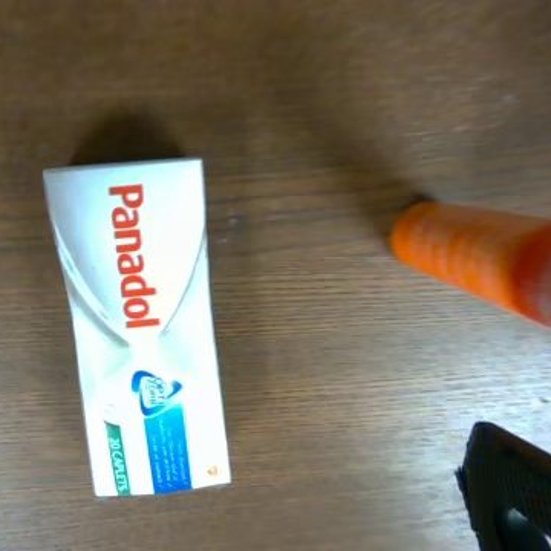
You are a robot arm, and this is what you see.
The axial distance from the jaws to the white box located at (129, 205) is 0.08 metres.
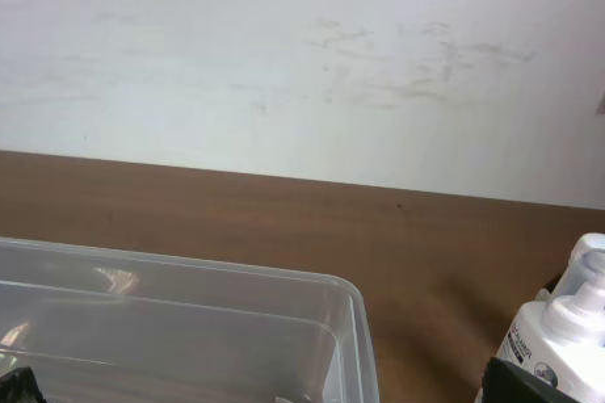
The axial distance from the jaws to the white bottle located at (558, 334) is 0.11 metres.
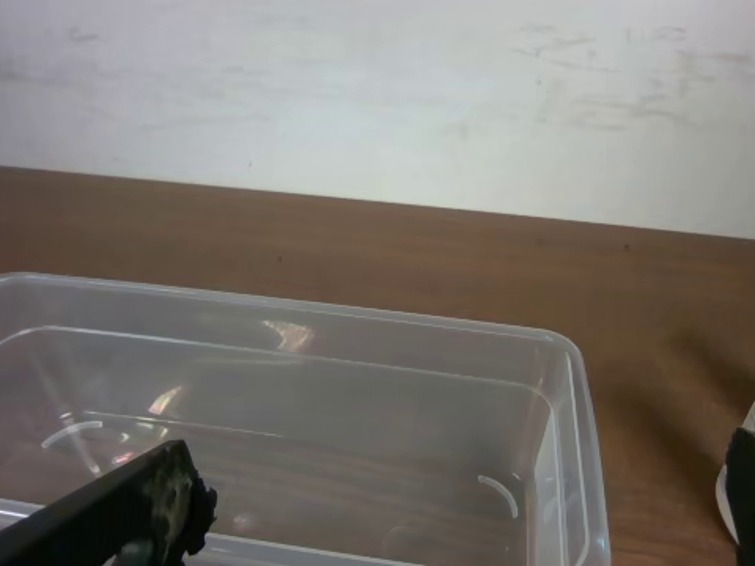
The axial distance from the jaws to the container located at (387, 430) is 0.17 metres.
